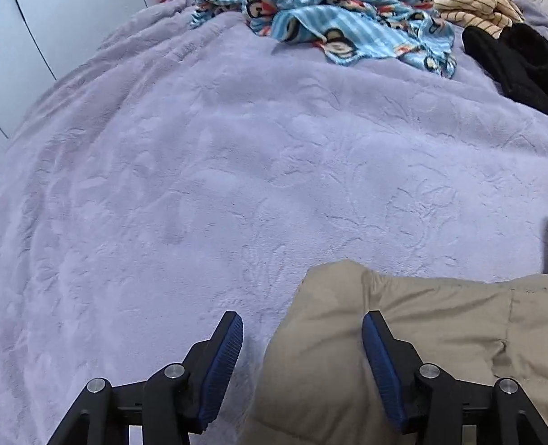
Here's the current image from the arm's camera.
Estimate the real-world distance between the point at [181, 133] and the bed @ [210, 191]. 89mm
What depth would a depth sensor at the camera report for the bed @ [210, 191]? 201mm
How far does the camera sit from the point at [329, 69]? 246mm
